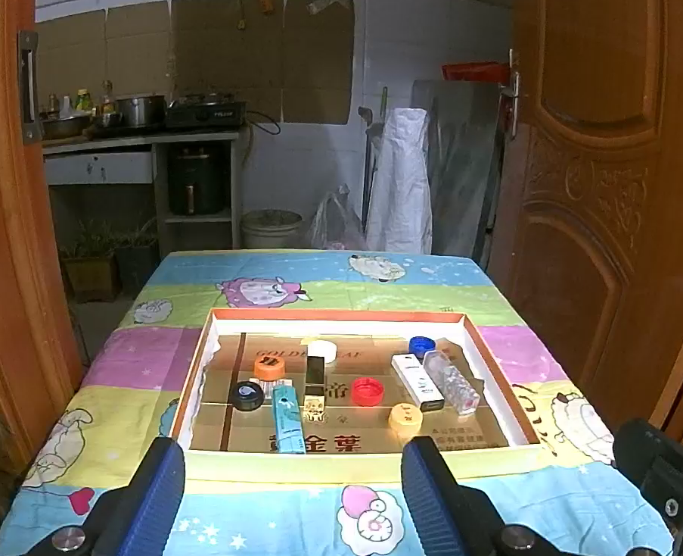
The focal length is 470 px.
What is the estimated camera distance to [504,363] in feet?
1.68

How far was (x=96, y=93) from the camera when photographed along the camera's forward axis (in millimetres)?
2007

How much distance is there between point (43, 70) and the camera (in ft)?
6.25

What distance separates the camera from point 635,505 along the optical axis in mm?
311

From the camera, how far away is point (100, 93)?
2.01 metres

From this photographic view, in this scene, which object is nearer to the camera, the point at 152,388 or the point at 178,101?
the point at 152,388

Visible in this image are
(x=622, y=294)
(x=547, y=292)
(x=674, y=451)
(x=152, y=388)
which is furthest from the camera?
(x=547, y=292)

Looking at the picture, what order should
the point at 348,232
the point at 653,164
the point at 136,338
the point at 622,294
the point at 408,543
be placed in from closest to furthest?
1. the point at 408,543
2. the point at 136,338
3. the point at 653,164
4. the point at 622,294
5. the point at 348,232

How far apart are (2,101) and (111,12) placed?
219.6cm

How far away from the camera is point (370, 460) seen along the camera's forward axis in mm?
322

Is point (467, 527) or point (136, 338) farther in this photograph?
point (136, 338)

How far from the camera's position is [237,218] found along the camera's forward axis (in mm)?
1932

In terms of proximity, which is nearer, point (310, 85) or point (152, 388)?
point (152, 388)

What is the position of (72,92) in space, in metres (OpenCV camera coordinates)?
(-1.350, -1.002, 1.982)

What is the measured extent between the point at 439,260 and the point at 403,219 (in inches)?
35.83

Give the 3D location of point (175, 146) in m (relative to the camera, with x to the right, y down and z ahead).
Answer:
(-0.674, -0.559, 1.794)

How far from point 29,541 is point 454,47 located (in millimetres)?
2539

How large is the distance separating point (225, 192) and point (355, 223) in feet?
1.93

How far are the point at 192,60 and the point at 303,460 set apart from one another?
2.22m

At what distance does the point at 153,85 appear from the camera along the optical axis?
204.9cm

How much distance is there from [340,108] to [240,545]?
2223 millimetres

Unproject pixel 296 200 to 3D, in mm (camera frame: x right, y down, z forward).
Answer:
(-228, -399, 2355)

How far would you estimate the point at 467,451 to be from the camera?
331 millimetres
